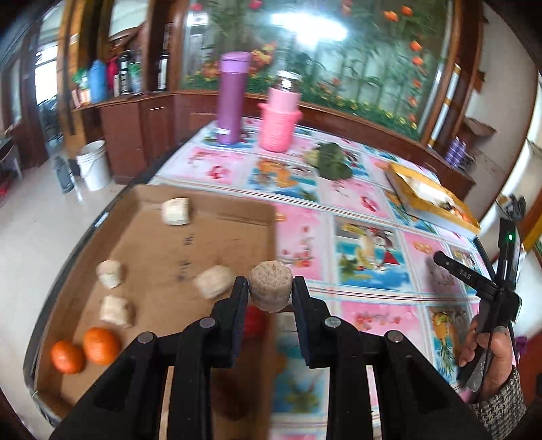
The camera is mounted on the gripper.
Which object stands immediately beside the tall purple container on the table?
A pink container

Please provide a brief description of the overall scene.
A black gripper holds a pale, rounded object above a table covered with a colourful patterned cloth, beside a brown divided tray containing several small items. A purple container, a pink container and a yellow tray also stand on the table, and a person's hand holds another black device at the right. Behind the table are wooden-framed surfaces and a panel or window decorated with plants and flowers.

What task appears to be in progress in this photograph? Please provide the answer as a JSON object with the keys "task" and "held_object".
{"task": "picking up or placing a small object near a divided tray", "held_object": "pale, rounded object"}

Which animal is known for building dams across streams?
The beaver

Camera-to-surface at 181,94 range? Round it.
approximately 108 centimetres

Could you estimate how much farther the surface at 197,244 is from the camera than the surface at 216,354? Round it.
approximately 18 centimetres

